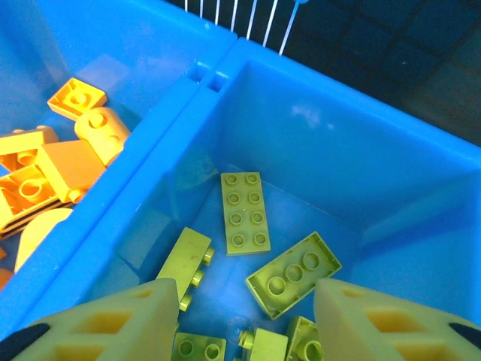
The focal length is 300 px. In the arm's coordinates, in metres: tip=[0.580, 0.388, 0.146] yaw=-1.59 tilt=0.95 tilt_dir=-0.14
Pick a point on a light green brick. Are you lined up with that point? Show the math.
Light green brick: at (263, 345)
Spot straight below the gripper: (217, 316)
Offset right in the picture ≈ 0.024 m
Offset up in the picture ≈ -0.017 m
Picture right, in the arm's axes = (cos(yaw), sin(yaw)) = (cos(-1.59), sin(-1.59)) = (-0.019, -1.000)
Picture up, in the arm's axes = (-sin(yaw), cos(yaw)) = (1.000, -0.019)
Move = offset right * picture right + offset up * picture up = 0.024 * (-0.019, -1.000) + (-0.017) * (1.000, -0.019) = (-0.017, -0.024) m
New position = tip + move = (0.580, 0.388) + (-0.017, -0.024) = (0.563, 0.364) m
Length of the move = sqrt((-0.017)^2 + (-0.024)^2) = 0.029 m
Lined up (within 0.02 m)? 0.029 >= 0.02, so no
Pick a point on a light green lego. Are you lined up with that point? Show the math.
Light green lego: at (286, 280)
Spot straight below the gripper: (217, 316)
Offset right in the picture ≈ 0.047 m
Offset up in the picture ≈ 0.024 m
Picture right, in the arm's axes = (cos(yaw), sin(yaw)) = (cos(-1.59), sin(-1.59)) = (-0.019, -1.000)
Picture up, in the arm's axes = (-sin(yaw), cos(yaw)) = (1.000, -0.019)
Move = offset right * picture right + offset up * picture up = 0.047 * (-0.019, -1.000) + 0.024 * (1.000, -0.019) = (0.023, -0.047) m
New position = tip + move = (0.580, 0.388) + (0.023, -0.047) = (0.603, 0.341) m
Length of the move = sqrt(0.023^2 + (-0.047)^2) = 0.052 m
Lined up (within 0.02 m)? 0.052 >= 0.02, so no
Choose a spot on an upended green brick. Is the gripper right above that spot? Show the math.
Upended green brick: at (243, 197)
Spot straight below the gripper: (217, 316)
Offset right in the picture ≈ 0.015 m
Offset up in the picture ≈ 0.083 m
Picture right, in the arm's axes = (cos(yaw), sin(yaw)) = (cos(-1.59), sin(-1.59)) = (-0.019, -1.000)
Picture up, in the arm's axes = (-sin(yaw), cos(yaw)) = (1.000, -0.019)
Move = offset right * picture right + offset up * picture up = 0.015 * (-0.019, -1.000) + 0.083 * (1.000, -0.019) = (0.083, -0.017) m
New position = tip + move = (0.580, 0.388) + (0.083, -0.017) = (0.663, 0.371) m
Length of the move = sqrt(0.083^2 + (-0.017)^2) = 0.085 m
Lined up (within 0.02 m)? 0.085 >= 0.02, so no
